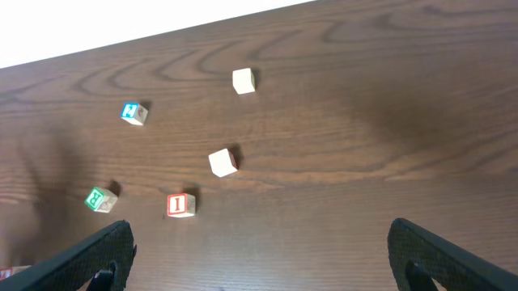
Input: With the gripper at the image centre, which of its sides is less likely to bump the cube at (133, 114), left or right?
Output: right
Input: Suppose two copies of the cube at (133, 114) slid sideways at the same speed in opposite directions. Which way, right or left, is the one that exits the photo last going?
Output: right
